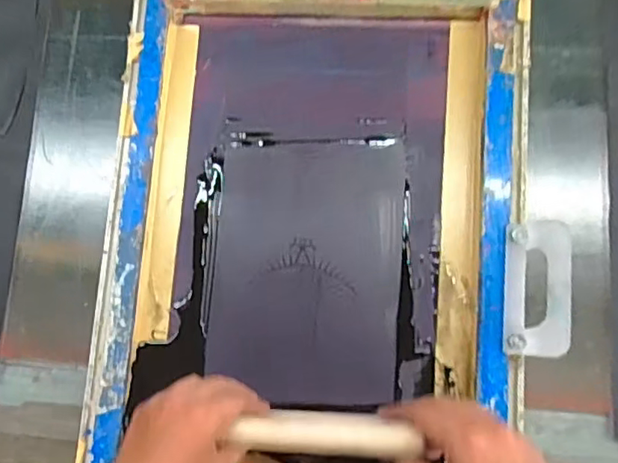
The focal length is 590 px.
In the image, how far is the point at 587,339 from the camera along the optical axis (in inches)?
23.30

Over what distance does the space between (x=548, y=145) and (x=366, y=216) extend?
185 millimetres

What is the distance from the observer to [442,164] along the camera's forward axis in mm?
608

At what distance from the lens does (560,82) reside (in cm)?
63.0

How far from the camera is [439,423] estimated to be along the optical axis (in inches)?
16.81

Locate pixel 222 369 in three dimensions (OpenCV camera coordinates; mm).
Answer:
(-86, 135, 564)

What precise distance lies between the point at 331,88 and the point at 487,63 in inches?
5.83

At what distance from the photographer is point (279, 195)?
23.35 inches

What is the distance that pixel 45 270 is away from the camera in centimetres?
57.0

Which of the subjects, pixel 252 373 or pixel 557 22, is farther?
pixel 557 22

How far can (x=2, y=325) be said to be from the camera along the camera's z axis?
55.7cm

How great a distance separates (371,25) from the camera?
618 mm

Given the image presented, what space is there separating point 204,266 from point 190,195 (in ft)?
0.249

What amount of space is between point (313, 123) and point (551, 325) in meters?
0.284

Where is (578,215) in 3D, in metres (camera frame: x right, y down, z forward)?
(0.248, -0.014, 0.604)

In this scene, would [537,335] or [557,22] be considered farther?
[557,22]

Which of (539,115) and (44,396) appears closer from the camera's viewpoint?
(44,396)

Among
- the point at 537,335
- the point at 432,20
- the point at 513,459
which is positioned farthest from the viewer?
the point at 432,20

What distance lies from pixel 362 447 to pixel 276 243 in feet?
0.733

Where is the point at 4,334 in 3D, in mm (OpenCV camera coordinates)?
(-311, 106, 555)

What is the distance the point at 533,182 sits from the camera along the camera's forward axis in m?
0.620

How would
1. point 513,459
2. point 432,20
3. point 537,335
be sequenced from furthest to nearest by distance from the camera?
1. point 432,20
2. point 537,335
3. point 513,459
